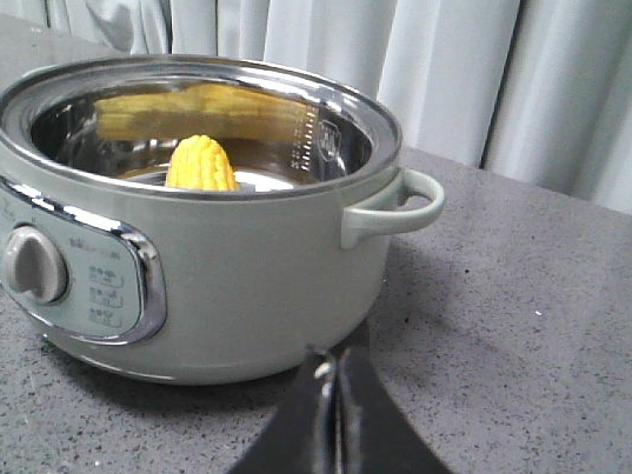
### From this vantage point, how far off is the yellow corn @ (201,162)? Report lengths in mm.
396

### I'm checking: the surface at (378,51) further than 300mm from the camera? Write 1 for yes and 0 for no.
1

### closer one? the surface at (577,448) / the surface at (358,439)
surface at (358,439)

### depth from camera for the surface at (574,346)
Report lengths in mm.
412

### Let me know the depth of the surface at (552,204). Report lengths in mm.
619

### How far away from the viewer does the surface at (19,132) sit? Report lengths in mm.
312

